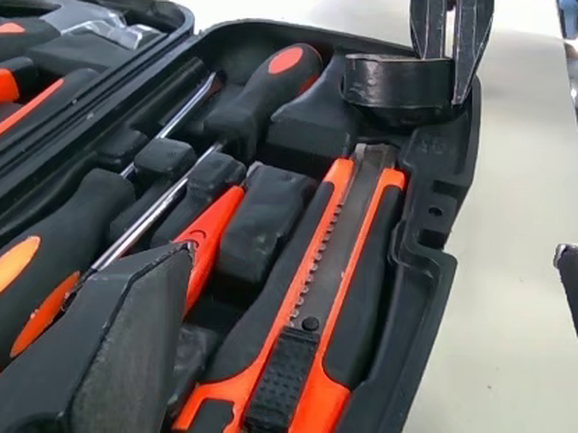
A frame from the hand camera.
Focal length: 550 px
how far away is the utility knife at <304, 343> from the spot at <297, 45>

6.8 in.

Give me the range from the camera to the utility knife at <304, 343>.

5.9 in.

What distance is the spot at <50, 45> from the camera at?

10.7 in.

